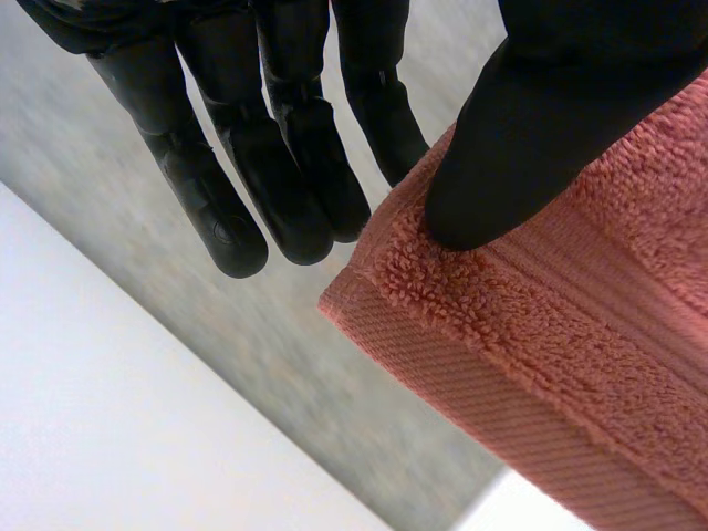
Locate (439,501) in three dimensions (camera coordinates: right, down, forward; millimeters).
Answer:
(140, 384, 712)

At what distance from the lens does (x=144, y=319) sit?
70.7 cm

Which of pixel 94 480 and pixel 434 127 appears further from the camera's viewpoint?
pixel 434 127

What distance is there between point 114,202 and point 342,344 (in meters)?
0.44

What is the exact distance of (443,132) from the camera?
71.0 cm

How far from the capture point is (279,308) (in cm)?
71.4

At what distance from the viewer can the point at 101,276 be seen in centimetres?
71.2

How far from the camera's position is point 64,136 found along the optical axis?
71.4cm

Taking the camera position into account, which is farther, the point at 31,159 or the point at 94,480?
the point at 31,159

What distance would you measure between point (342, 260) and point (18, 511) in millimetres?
543

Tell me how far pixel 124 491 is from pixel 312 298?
0.38 meters

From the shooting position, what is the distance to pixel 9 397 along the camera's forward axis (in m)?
0.58

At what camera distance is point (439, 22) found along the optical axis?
70.7 cm

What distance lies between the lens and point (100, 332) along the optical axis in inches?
26.34

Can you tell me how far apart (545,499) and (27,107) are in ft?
3.29

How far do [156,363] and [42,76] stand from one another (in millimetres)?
512

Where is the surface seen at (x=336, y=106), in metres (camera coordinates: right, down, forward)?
(-0.030, -0.267, 0.711)

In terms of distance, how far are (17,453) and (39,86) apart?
570mm

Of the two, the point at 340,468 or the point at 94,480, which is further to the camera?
the point at 340,468

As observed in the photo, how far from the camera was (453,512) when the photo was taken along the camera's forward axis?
71.1 cm

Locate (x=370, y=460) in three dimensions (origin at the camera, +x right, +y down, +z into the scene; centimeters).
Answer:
(2.5, 31.6, 71.4)
